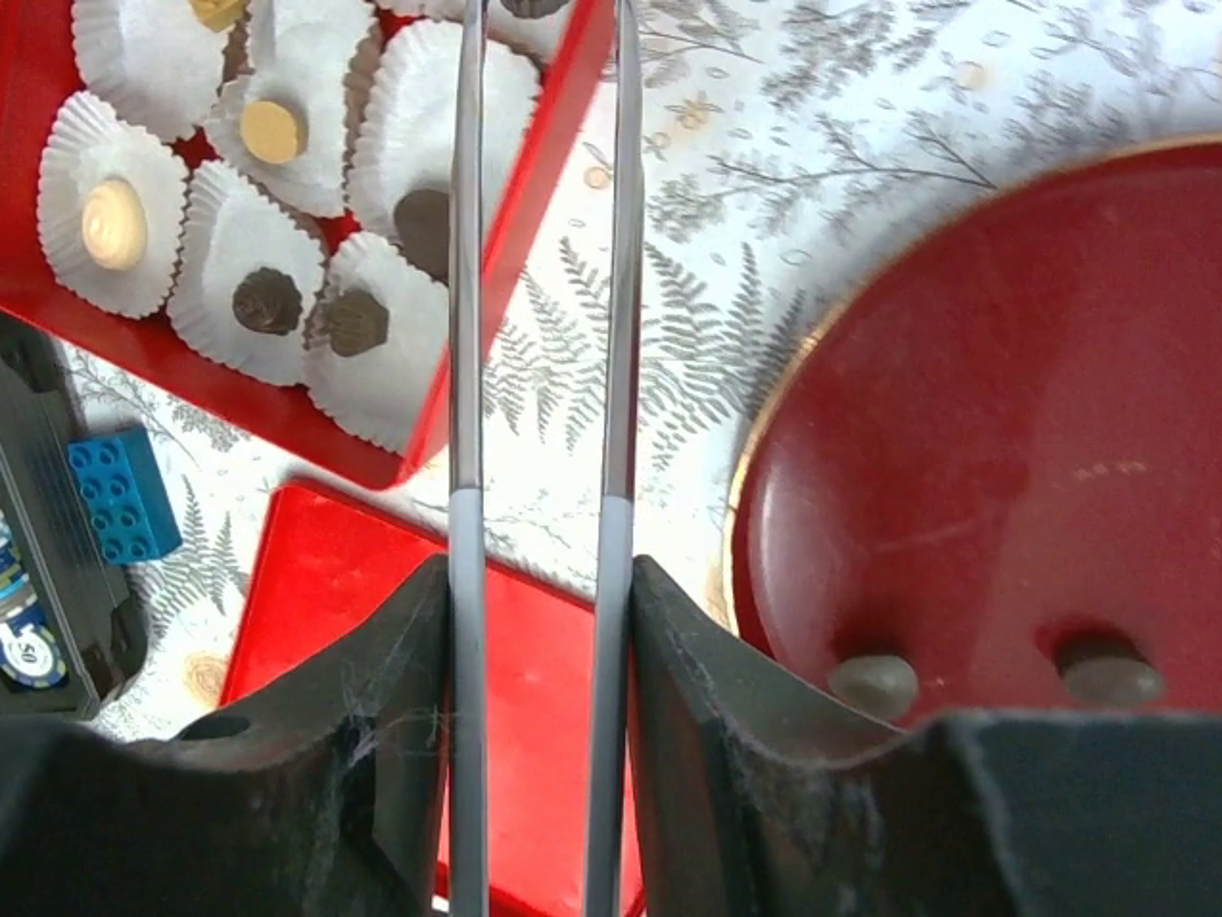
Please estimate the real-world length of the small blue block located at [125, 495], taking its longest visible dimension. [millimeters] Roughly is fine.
Taking its longest dimension, the small blue block located at [125, 495] measures about 66 mm.
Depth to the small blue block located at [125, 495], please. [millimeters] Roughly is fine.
The distance between the lens and the small blue block located at [125, 495] is 399 mm.
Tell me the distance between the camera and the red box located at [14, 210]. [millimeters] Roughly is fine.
The red box located at [14, 210] is at a depth of 337 mm.
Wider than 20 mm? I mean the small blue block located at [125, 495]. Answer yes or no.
yes
